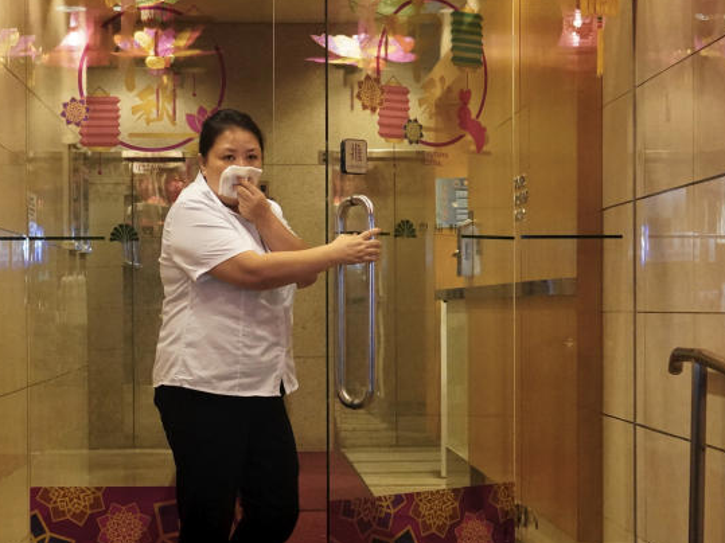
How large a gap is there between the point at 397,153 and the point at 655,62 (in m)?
0.81

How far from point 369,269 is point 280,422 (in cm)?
52

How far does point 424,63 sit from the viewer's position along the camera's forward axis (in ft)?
11.5

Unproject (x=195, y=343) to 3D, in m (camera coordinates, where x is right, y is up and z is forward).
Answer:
(-0.46, -0.20, 3.20)

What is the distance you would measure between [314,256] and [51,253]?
97 centimetres

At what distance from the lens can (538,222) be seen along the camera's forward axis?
3.78m

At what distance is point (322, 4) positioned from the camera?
339 centimetres

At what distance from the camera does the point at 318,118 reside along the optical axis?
10.9ft

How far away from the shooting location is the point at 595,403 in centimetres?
383

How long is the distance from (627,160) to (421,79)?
2.30ft

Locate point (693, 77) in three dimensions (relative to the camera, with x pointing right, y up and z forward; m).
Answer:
(0.89, 0.52, 3.25)

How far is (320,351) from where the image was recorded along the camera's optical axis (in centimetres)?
527

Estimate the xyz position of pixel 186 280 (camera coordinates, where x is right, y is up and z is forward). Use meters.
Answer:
(-0.49, -0.02, 3.27)

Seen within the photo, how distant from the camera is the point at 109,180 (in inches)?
144

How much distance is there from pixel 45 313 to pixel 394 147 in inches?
47.4

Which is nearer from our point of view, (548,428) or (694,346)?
(694,346)

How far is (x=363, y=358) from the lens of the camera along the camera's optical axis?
3.43m

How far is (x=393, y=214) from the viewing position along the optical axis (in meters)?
3.48

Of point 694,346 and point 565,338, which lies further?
point 565,338

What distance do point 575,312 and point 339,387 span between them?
852 mm
